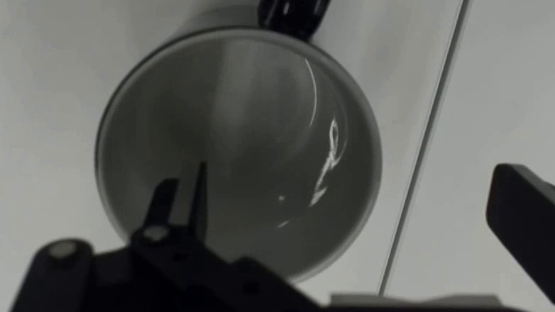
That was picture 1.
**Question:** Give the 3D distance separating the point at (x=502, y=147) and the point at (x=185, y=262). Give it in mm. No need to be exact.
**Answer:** 205 mm

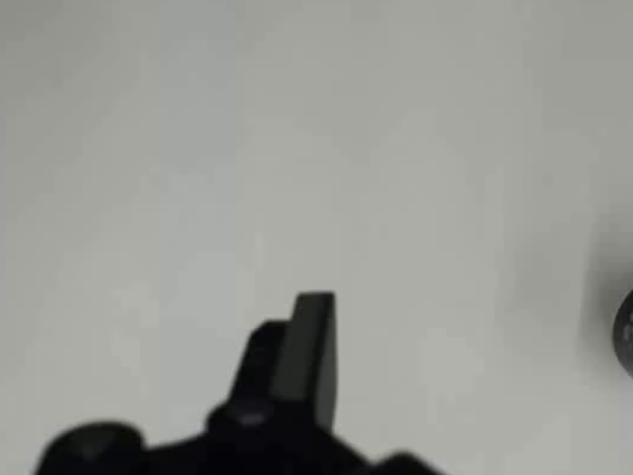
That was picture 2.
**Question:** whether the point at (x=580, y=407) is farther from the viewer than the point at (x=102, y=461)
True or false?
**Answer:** true

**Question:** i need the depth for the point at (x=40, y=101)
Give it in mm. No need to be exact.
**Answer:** 553 mm

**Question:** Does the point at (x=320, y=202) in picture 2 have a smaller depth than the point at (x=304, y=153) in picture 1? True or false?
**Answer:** false

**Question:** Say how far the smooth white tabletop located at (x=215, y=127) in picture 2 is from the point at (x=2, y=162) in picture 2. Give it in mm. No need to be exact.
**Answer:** 131 mm

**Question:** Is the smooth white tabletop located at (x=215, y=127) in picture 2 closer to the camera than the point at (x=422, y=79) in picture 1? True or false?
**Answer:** false

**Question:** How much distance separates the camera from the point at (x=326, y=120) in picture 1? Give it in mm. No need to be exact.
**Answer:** 243 mm

